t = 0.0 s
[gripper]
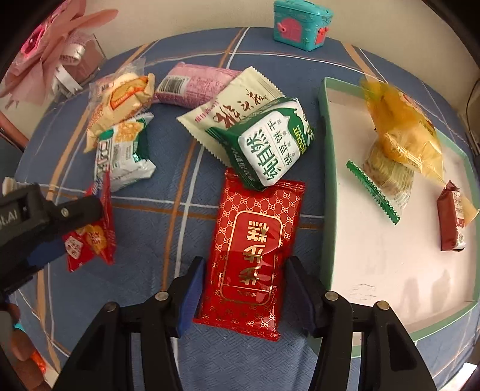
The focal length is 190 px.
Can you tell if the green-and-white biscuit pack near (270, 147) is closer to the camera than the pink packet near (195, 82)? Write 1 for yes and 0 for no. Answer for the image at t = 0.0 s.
1

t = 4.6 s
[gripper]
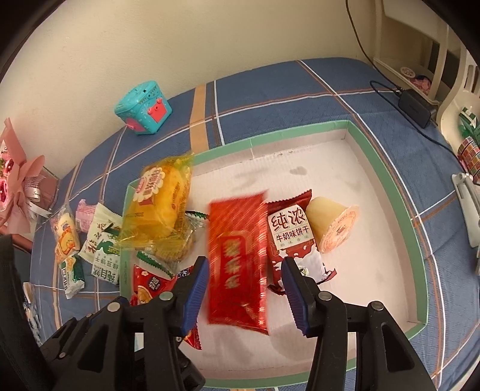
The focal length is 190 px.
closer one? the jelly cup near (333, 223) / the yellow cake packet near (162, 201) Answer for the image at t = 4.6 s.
The jelly cup

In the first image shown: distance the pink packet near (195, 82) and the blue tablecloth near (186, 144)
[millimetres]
61 mm

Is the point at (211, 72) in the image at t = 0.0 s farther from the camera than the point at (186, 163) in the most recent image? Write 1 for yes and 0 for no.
0

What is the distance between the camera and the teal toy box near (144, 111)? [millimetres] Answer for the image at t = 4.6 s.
251 mm

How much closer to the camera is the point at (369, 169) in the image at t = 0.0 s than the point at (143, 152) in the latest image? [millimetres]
153 mm

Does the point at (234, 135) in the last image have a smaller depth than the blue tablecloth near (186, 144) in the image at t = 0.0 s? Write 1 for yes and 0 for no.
0

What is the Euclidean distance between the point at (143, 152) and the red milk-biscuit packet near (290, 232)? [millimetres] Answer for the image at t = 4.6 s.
273 mm

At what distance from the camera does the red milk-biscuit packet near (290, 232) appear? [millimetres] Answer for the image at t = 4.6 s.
143 mm

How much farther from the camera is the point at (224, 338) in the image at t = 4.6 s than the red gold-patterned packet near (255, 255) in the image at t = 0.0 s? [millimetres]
27 mm

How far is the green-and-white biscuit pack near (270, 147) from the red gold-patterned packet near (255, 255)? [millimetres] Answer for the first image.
68 mm

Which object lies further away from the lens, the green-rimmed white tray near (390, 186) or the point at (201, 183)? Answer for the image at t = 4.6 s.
The point at (201, 183)

